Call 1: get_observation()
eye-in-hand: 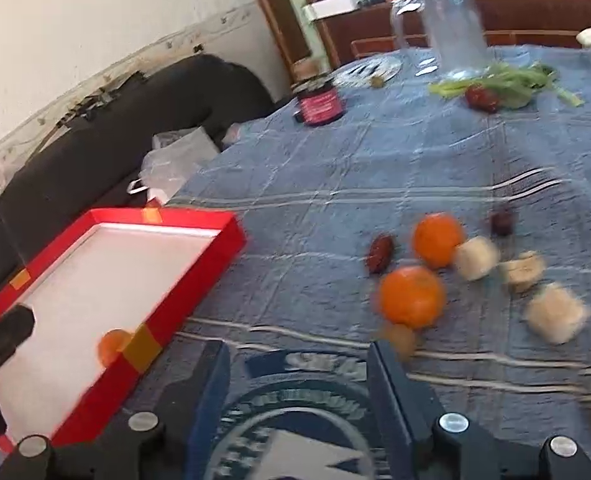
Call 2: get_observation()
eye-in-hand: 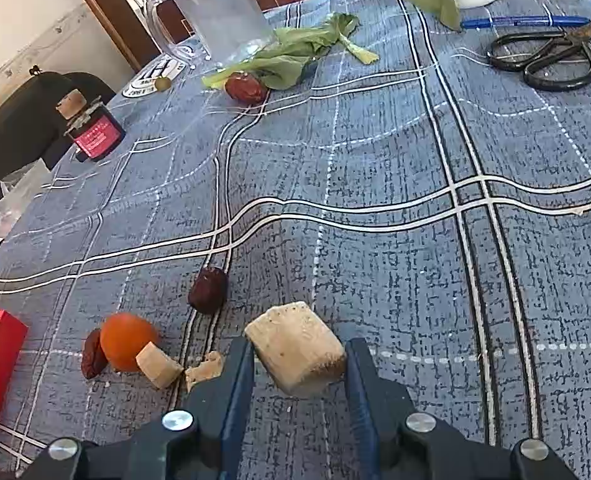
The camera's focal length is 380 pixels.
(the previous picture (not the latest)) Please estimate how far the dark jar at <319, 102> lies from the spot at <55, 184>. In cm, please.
89.2 centimetres
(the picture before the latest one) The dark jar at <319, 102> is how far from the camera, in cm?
47.4 centimetres
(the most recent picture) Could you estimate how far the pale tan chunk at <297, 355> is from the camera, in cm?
10.5 centimetres
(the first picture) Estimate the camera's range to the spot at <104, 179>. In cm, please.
105.3 centimetres
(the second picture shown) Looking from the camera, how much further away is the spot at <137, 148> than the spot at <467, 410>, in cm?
26.0 centimetres
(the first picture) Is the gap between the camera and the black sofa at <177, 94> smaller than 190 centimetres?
Yes
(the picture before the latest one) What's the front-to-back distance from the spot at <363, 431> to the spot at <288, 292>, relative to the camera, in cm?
9.5 centimetres
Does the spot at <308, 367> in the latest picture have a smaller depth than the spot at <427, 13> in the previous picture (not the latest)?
Yes
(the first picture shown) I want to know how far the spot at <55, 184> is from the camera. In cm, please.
96.9 centimetres
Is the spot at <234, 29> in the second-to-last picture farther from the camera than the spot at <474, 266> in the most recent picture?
Yes
